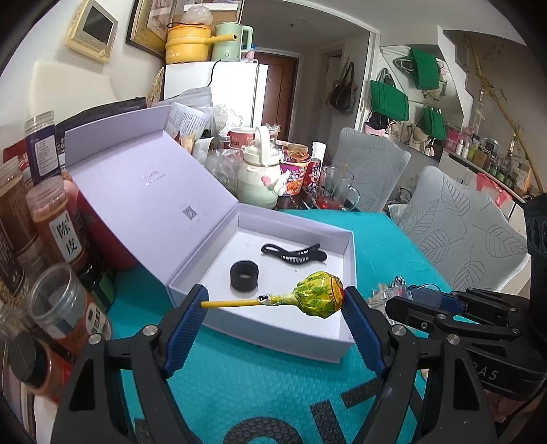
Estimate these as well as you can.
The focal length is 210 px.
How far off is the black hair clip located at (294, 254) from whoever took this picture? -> Around 34.4 centimeters.
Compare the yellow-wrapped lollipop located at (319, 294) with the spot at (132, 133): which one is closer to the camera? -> The yellow-wrapped lollipop located at (319, 294).
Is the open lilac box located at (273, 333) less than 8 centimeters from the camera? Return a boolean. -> False
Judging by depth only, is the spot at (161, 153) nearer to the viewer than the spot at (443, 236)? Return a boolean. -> True
